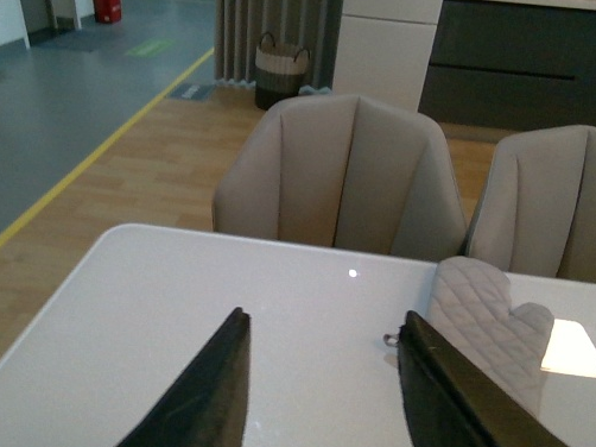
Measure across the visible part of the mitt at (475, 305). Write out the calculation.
Real span: about 18.6 cm
Edges: (436, 270), (540, 362)
Apparent span = sqrt((540 - 436)^2 + (362 - 270)^2) = 139 px
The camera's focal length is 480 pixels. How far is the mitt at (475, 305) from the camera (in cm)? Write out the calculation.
Depth = focal length * real span / apparent span = 480 * 18.6 / 139 = 64.2 cm
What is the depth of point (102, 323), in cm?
60.0
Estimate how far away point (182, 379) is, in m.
0.076
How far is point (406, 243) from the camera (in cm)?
86.0
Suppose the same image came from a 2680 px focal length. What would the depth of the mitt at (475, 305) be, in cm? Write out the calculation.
Depth = focal length * real span / apparent span = 2680 * 18.6 / 139 = 358.6 cm
